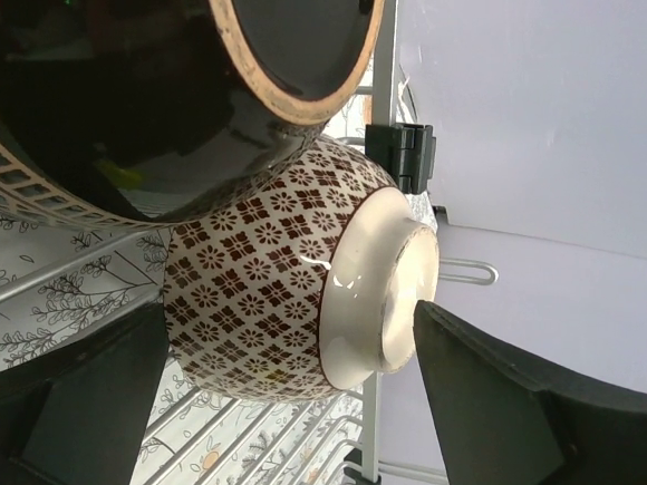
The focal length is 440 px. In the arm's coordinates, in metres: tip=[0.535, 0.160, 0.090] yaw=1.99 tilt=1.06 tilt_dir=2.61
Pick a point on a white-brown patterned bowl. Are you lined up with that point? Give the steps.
White-brown patterned bowl: at (295, 288)
Going straight down, the gripper lands at: (289, 310)
Offset right in the picture ≈ -0.013 m
Offset up in the picture ≈ 0.016 m
Picture right, in the arm's axes = (cos(yaw), sin(yaw)) = (cos(1.99), sin(1.99)) = (-0.407, 0.913)
Picture up, in the arm's axes = (-sin(yaw), cos(yaw)) = (-0.913, -0.407)
Move = offset right · picture right + offset up · picture up = -0.013 · (-0.407, 0.913) + 0.016 · (-0.913, -0.407) = (-0.009, -0.018) m
Target = tip + move = (0.535, 0.160) + (-0.009, -0.018) = (0.526, 0.142) m
Length of the move = √((-0.009)² + (-0.018)²) = 0.02012 m
Lined up (within 0.02 m)? 0.02012 ≥ 0.02, so no
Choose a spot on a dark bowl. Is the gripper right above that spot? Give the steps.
Dark bowl: at (104, 105)
Going straight down, the gripper lands at: (289, 310)
Offset right in the picture ≈ -0.072 m
Offset up in the picture ≈ 0.067 m
Picture right, in the arm's axes = (cos(yaw), sin(yaw)) = (cos(1.99), sin(1.99)) = (-0.407, 0.913)
Picture up, in the arm's axes = (-sin(yaw), cos(yaw)) = (-0.913, -0.407)
Move = offset right · picture right + offset up · picture up = -0.072 · (-0.407, 0.913) + 0.067 · (-0.913, -0.407) = (-0.032, -0.093) m
Target = tip + move = (0.535, 0.160) + (-0.032, -0.093) = (0.503, 0.067) m
Length of the move = √((-0.032)² + (-0.093)²) = 0.098 m
Lined up (within 0.02 m)? 0.098 ≥ 0.02, so no
